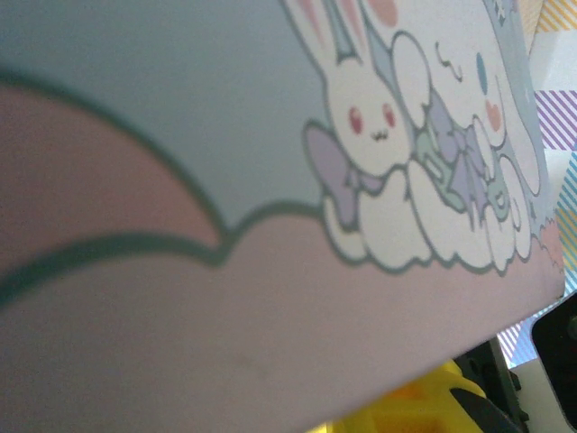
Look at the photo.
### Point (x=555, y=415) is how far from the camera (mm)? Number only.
137

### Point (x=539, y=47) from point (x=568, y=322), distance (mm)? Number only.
604

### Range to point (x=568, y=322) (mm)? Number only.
125

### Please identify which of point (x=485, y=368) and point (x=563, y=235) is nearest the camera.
point (x=485, y=368)

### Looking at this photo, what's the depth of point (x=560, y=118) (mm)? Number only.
535

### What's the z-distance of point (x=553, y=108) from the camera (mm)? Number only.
540

